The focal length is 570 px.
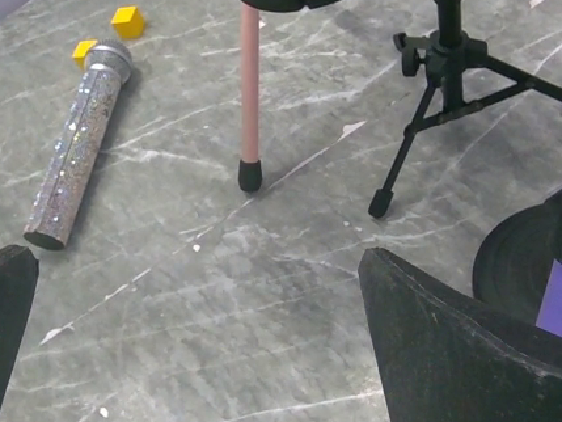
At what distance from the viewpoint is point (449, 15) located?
365 millimetres

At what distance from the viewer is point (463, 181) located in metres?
0.43

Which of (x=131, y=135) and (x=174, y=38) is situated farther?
(x=174, y=38)

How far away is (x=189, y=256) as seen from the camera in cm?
46.2

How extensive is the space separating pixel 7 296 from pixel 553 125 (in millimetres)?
417

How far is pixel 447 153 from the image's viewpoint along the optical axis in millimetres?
450

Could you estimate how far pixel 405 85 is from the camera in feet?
1.62

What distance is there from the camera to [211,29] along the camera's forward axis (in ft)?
1.98

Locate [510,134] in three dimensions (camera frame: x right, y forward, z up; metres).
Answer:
(0.170, 0.445, 0.058)

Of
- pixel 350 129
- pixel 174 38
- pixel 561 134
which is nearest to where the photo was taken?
pixel 561 134

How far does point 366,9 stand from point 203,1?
0.627ft

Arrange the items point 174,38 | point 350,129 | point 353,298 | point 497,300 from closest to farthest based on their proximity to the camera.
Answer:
point 497,300
point 353,298
point 350,129
point 174,38

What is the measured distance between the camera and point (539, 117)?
0.45 meters

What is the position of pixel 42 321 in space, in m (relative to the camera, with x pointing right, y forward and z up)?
(-0.202, 0.465, -0.094)

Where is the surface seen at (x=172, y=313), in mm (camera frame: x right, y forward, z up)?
(-85, 438, -80)

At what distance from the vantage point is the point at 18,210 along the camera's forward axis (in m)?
0.54

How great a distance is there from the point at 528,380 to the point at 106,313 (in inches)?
16.59

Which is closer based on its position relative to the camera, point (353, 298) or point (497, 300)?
point (497, 300)

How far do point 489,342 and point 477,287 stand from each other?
12.36 inches

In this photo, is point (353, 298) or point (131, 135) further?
point (131, 135)

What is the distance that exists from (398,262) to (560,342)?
0.145ft

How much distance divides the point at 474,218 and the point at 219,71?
0.29 m

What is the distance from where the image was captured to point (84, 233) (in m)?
0.50
